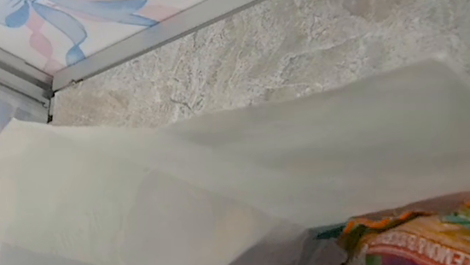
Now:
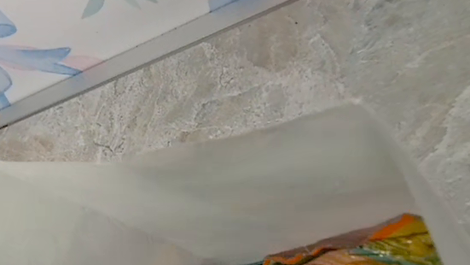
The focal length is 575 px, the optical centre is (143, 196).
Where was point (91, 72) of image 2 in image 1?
[169, 23]
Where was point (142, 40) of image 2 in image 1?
out of view
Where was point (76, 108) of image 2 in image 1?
[153, 63]
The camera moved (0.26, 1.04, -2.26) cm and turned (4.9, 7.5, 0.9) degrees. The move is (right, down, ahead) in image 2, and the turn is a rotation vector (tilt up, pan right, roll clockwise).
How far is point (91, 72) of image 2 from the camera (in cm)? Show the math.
In image 1: (169, 23)
Lens distortion: small, but non-square pixels can throw off triangulation
Depth by eye ~ 58.9 cm
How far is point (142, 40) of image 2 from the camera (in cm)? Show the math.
In image 1: out of view, so can't triangulate
Depth by eye ~ 55.8 cm
